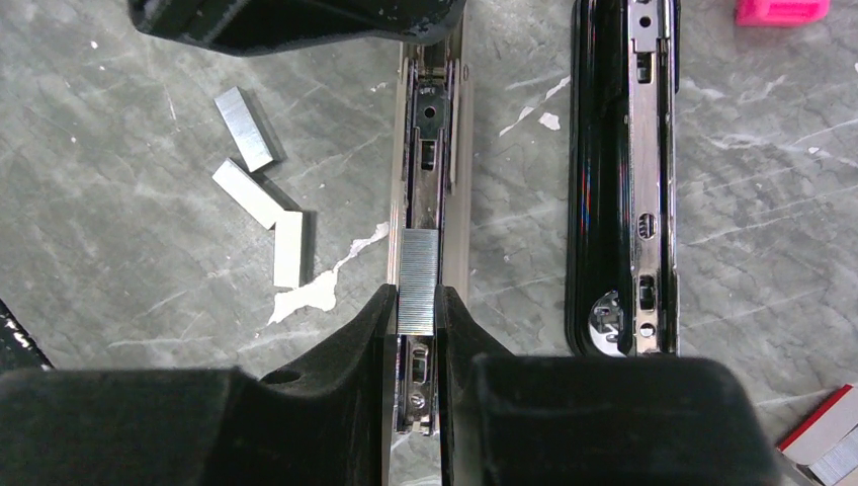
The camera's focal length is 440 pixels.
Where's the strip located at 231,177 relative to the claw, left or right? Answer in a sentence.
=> To center on the strip located at 231,177, the arm must translate left.
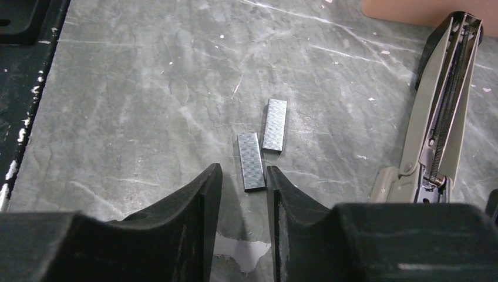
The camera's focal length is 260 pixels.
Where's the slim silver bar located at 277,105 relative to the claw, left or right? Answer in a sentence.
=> To center on the slim silver bar located at 277,105, the arm must translate right.
